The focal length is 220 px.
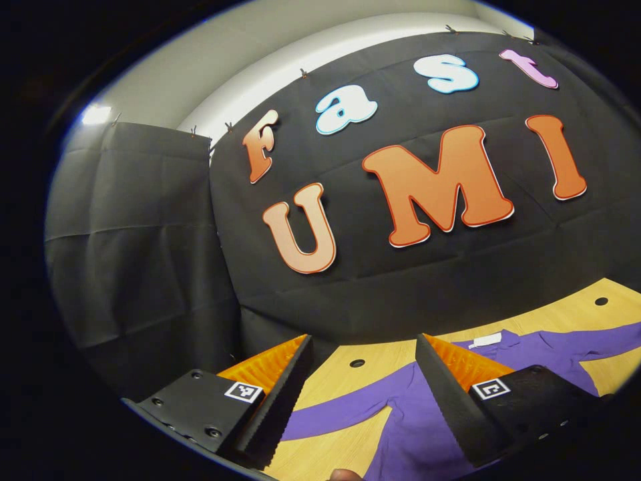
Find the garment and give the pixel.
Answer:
(418, 428)

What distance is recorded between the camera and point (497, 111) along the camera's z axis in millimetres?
357

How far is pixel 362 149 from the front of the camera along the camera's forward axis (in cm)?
61.9

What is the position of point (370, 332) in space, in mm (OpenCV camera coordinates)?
(182, 413, 755)

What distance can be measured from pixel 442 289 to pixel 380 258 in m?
0.230

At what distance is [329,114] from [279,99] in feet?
1.257

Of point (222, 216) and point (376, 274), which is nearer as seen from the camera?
point (376, 274)

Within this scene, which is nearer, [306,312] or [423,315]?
[423,315]

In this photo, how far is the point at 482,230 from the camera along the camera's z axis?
467 millimetres

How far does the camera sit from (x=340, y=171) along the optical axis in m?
0.672

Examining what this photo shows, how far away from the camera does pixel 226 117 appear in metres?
1.088

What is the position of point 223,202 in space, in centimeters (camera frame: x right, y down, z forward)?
(-52.6, -22.8, 104.6)

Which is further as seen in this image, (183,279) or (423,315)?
(183,279)

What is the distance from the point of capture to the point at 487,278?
495 millimetres

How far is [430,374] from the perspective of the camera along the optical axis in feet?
0.310

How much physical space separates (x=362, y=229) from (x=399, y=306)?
1.066 ft

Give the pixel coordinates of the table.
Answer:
[563,314]

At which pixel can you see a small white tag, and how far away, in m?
(486, 340), 0.434 m

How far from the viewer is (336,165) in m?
0.681

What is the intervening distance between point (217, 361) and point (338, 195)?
3.275 feet
